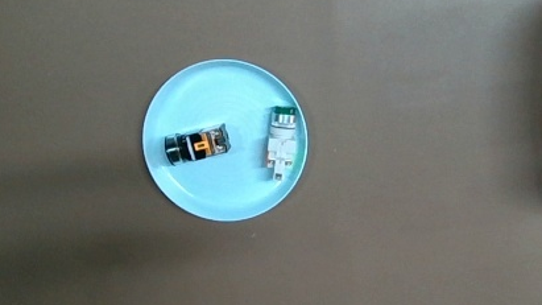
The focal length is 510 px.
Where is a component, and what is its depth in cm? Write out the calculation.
Position in the image: (209, 143)
Opposite edges: (166, 151), (228, 138)
Apparent size = √((228 - 166)² + (151 - 138)²) = 63 px
Physical size ≈ 7.1 cm
Depth = focal length · physical size / apparent size = 510 · 7.1 / 63 = 57.5 cm
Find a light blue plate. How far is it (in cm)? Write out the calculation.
Position in the image: (228, 186)
Opposite edges: (167, 82), (282, 197)
Apparent size = √((282 - 167)² + (197 - 82)²) = 163 px
Physical size ≈ 18.5 cm
Depth = focal length · physical size / apparent size = 510 · 18.5 / 163 = 57.9 cm
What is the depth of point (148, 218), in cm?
60.9
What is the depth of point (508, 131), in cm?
59.6
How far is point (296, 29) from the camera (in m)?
0.569
